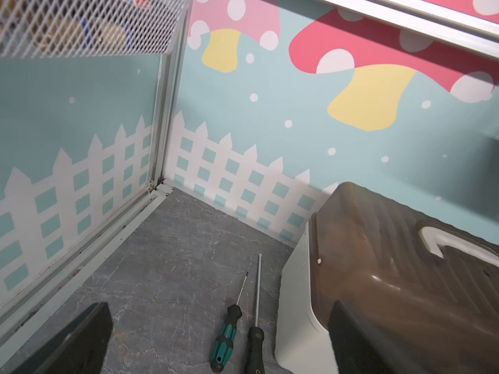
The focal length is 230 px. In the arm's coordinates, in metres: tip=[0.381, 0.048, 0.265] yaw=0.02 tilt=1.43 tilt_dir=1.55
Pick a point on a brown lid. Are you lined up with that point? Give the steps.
Brown lid: at (358, 261)
Where the gripper would land if it went straight down: below the picture
Offset right in the picture ≈ 0.156 m
Offset up in the picture ≈ 0.093 m
Picture right, in the arm's axes = (cos(yaw), sin(yaw)) = (cos(0.02), sin(0.02)) = (1.000, 0.020)
Picture up, in the arm's axes = (-sin(yaw), cos(yaw)) = (-0.020, 1.000)
Move = offset right × picture right + offset up × picture up = 0.156 × (1.000, 0.020) + 0.093 × (-0.020, 1.000) = (0.154, 0.096) m
Goal = tip + move = (0.381, 0.048) + (0.154, 0.096) = (0.535, 0.144) m
Distance to move = √(0.154² + 0.096²) = 0.181 m
Lined up (within 0.02 m)? 0.181 ≥ 0.02, so no
